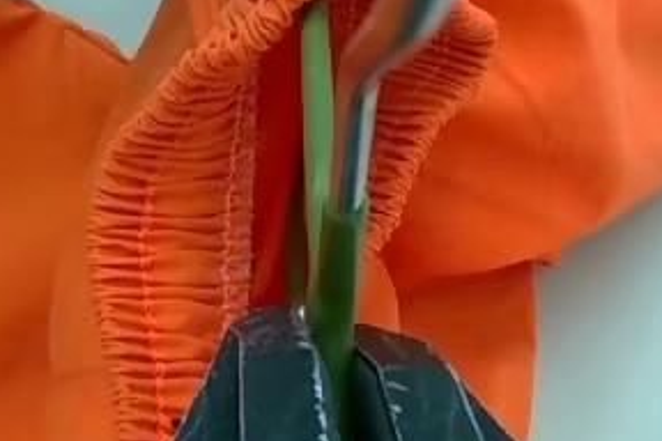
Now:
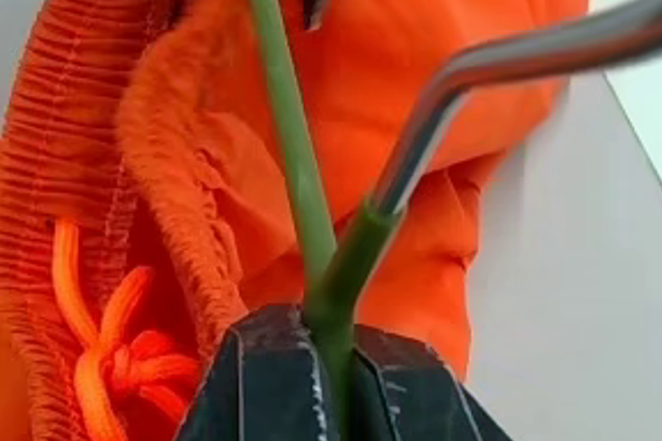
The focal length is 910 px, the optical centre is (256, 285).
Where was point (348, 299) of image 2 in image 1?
on the gripper
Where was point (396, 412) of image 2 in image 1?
on the gripper
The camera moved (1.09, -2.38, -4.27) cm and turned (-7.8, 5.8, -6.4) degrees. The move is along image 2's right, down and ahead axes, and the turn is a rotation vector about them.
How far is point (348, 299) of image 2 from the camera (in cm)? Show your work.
In image 1: it moves with the camera, so can't triangulate
Estimated depth ≈ 8.7 cm
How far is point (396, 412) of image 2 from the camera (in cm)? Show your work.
In image 1: it moves with the camera, so can't triangulate
Estimated depth ≈ 7.0 cm
